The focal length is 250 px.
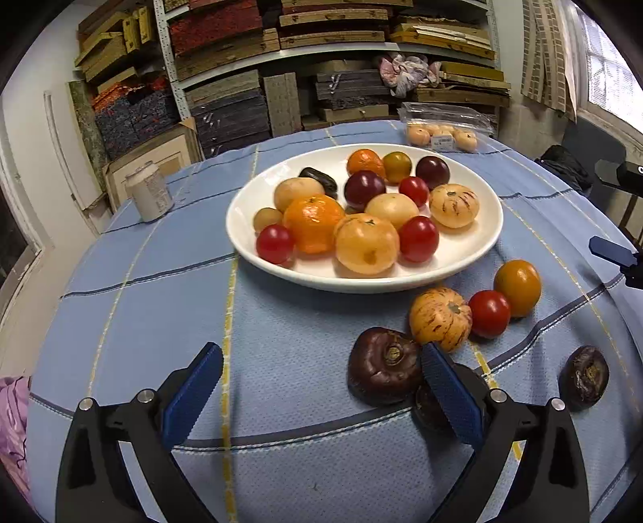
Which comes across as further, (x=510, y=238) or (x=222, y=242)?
(x=222, y=242)

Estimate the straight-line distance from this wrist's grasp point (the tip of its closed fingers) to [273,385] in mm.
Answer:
42

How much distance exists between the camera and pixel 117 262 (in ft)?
0.85

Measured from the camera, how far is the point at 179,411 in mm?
65

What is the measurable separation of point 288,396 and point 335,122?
1.30 m

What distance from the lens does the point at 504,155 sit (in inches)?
13.22

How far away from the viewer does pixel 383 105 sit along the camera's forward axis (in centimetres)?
106.8

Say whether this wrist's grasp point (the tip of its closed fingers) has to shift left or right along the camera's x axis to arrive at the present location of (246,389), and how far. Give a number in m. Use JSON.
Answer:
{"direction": "left", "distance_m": 0.046}

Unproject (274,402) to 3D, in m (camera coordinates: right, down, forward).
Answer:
(-0.027, 0.074, 0.126)

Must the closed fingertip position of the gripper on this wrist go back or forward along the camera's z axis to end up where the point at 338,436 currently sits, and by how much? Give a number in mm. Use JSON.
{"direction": "back", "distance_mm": 22}

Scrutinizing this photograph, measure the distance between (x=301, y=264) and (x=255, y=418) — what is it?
113 millimetres

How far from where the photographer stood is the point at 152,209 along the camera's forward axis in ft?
1.02

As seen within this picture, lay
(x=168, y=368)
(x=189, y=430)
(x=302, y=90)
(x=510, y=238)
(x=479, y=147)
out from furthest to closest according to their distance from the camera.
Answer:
(x=302, y=90), (x=479, y=147), (x=510, y=238), (x=168, y=368), (x=189, y=430)

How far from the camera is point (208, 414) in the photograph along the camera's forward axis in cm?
12.2

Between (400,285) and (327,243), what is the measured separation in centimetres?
6.6

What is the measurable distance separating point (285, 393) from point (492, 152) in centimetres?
51.0

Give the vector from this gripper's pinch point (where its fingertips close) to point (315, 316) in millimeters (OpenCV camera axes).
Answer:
(-5, -6, 33)

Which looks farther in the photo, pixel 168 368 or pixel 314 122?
pixel 314 122

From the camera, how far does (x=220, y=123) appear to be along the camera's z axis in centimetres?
102.9

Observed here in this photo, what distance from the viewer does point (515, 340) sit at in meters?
0.12

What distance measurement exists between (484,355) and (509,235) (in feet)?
0.46

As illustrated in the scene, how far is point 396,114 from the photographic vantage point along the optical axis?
111.7cm

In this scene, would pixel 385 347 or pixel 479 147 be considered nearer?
pixel 385 347

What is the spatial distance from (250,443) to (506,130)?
6.333ft

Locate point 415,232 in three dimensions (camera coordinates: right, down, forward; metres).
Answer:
(0.062, -0.027, 0.155)

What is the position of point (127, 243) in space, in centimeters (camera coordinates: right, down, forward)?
(-29.9, -4.7, 29.1)

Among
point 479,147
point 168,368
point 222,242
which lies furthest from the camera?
point 479,147
